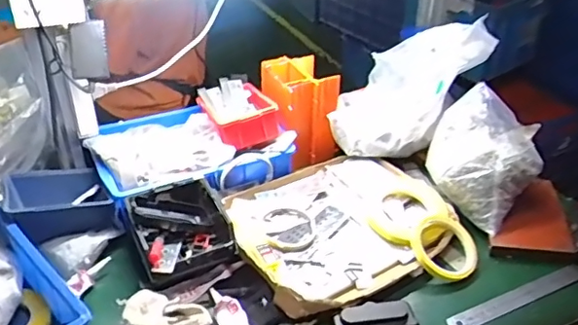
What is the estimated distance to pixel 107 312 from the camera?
0.71 metres

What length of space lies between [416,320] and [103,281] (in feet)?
1.35

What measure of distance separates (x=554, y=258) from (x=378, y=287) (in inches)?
9.82

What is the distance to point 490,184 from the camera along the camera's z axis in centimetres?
80.0

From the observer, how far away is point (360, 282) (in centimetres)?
72.2

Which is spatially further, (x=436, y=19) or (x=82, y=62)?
(x=436, y=19)

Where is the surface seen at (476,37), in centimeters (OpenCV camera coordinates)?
(29.0, -19.3, 85.8)

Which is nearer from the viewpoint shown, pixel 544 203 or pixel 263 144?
pixel 544 203

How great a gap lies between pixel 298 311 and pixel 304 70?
0.42 meters

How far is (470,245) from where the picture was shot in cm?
76.7

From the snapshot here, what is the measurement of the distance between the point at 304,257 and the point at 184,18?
0.85 meters

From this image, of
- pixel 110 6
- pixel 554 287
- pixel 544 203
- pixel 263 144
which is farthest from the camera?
pixel 110 6

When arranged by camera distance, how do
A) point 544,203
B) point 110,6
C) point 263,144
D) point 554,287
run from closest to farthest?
point 554,287 < point 544,203 < point 263,144 < point 110,6

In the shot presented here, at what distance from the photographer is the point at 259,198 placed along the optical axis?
0.85 meters

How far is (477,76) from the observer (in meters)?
1.79

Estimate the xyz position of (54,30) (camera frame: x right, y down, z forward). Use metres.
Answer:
(-0.329, -0.184, 0.776)

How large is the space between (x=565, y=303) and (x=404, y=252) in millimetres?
211

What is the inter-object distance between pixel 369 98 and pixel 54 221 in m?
0.52

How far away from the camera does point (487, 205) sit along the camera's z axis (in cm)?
78.9

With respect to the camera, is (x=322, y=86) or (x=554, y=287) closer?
(x=554, y=287)

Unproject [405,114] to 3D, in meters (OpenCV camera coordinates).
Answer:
(0.183, -0.076, 0.873)

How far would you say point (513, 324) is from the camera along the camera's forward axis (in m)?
0.68

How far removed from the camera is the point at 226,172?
82.4 cm
